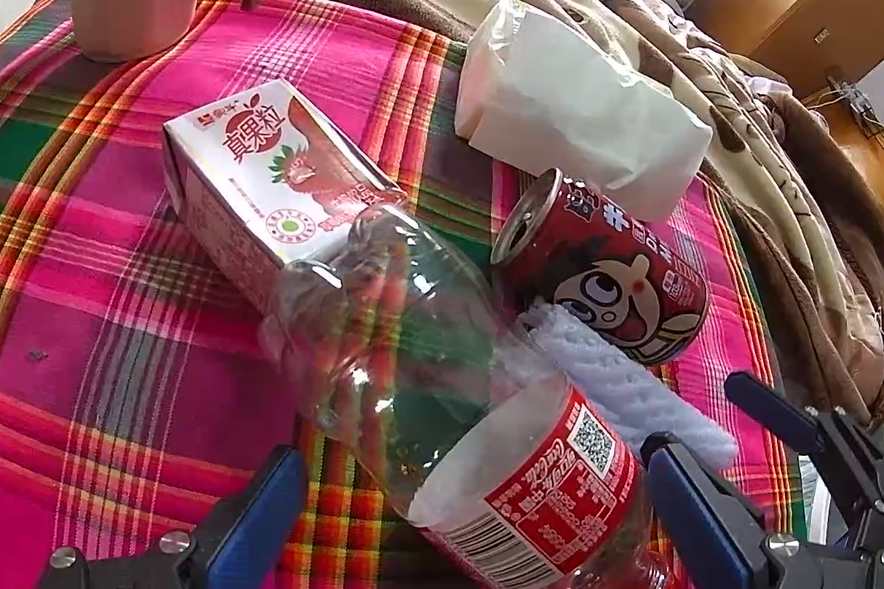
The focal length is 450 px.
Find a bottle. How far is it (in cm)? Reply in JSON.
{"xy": [390, 344], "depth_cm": 9.9}
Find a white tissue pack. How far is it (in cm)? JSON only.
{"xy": [544, 100], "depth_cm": 18.6}
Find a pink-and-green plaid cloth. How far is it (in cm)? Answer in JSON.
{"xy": [119, 439], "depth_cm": 9.6}
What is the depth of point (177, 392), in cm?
11.1
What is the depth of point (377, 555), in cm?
12.0
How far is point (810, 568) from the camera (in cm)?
5.8
